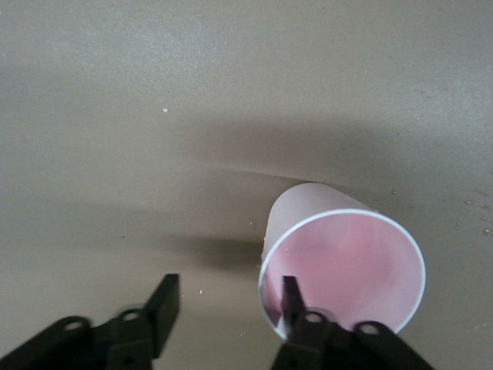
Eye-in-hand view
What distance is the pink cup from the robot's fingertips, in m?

0.081 m

